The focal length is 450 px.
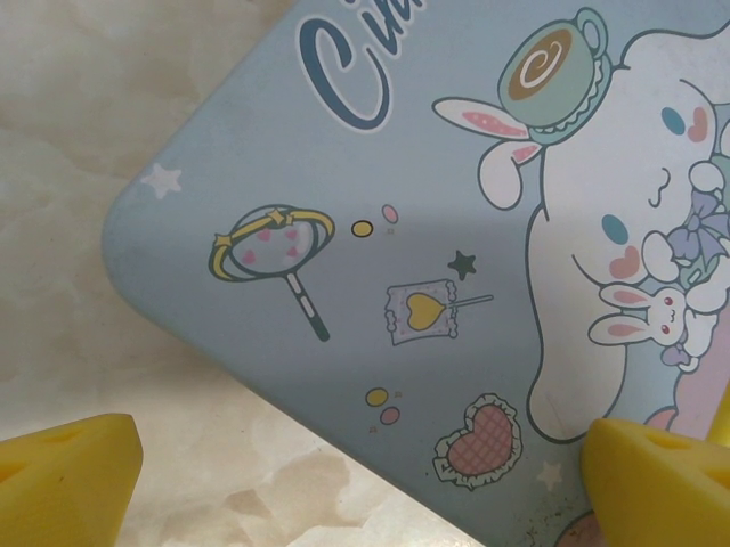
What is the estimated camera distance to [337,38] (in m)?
0.084

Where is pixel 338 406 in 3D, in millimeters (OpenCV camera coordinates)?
(-3, 22, 77)

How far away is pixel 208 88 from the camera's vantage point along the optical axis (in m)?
0.152

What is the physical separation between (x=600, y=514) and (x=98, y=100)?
6.93 inches

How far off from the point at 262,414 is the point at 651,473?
108 millimetres

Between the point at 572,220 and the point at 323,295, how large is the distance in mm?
56

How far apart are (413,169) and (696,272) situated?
7.5cm

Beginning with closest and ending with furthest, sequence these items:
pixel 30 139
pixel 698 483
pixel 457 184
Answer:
pixel 698 483
pixel 457 184
pixel 30 139

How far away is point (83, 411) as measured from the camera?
5.20 inches

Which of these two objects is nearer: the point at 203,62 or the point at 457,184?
the point at 457,184

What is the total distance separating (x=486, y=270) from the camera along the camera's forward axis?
0.286ft

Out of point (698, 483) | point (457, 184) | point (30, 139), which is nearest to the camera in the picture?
point (698, 483)

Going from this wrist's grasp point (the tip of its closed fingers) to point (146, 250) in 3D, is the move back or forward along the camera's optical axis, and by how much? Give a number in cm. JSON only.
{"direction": "back", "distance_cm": 2.2}

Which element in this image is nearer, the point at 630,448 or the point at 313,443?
the point at 630,448

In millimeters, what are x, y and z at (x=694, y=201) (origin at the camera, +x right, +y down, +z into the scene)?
(81, -18, 107)

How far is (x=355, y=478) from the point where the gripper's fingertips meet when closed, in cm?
6.8

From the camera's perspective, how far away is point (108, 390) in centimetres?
13.4

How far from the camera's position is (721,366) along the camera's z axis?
0.344 feet

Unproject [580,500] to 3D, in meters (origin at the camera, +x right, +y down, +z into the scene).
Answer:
(0.047, 0.047, 0.094)

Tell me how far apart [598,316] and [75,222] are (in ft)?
0.478

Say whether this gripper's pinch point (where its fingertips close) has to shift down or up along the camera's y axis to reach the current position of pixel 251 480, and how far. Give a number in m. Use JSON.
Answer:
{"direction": "down", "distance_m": 0.031}

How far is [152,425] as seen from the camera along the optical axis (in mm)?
137

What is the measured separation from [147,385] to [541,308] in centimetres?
11.5

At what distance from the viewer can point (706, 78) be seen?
11.3 centimetres

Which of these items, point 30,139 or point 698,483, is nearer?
point 698,483

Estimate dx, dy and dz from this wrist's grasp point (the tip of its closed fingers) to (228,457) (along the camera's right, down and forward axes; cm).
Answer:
(-4.2, 2.3, 4.8)

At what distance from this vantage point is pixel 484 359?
0.278 ft
